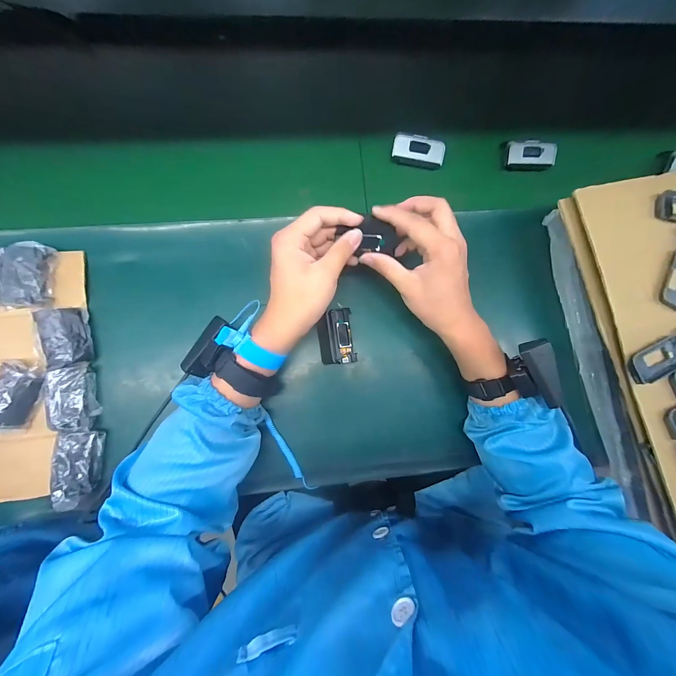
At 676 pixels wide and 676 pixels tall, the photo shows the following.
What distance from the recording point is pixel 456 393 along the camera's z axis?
1.298 ft

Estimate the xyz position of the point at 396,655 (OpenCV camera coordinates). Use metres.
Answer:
(0.037, 0.199, 0.185)

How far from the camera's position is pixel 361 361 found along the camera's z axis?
15.70 inches

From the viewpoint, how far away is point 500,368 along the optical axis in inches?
13.33

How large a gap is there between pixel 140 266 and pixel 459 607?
0.49m

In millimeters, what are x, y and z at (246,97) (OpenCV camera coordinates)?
(-200, -528, 647)

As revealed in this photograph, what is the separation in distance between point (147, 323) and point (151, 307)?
2.1cm

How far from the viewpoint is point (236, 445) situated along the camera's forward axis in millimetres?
317

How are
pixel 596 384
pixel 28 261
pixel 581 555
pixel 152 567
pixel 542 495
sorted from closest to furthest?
1. pixel 152 567
2. pixel 581 555
3. pixel 542 495
4. pixel 28 261
5. pixel 596 384

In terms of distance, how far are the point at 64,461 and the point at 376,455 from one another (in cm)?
36.2

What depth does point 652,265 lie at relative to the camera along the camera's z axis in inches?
14.26

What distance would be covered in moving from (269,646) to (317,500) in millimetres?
295

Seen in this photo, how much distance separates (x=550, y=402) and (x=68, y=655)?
0.43 m

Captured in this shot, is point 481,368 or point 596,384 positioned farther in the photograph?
point 596,384

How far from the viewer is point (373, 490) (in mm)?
525

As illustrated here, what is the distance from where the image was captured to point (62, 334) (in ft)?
1.14

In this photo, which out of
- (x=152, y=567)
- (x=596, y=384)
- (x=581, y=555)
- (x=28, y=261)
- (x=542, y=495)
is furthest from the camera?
(x=596, y=384)

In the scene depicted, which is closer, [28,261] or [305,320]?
[305,320]

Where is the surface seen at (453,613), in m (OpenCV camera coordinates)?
(0.084, 0.200, 0.215)

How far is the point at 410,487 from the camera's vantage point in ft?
1.70

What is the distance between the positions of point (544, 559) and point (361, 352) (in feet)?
0.92

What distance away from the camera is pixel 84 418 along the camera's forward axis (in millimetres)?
351
